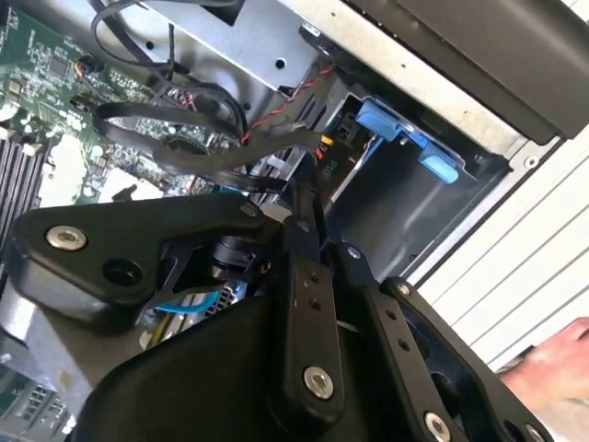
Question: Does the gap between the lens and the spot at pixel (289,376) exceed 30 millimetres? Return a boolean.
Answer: True

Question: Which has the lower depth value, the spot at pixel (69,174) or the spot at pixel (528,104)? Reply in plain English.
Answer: In the depth comparison of the spot at pixel (69,174) and the spot at pixel (528,104), the closer one is the spot at pixel (528,104).

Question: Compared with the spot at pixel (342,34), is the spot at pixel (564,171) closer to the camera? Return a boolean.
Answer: False

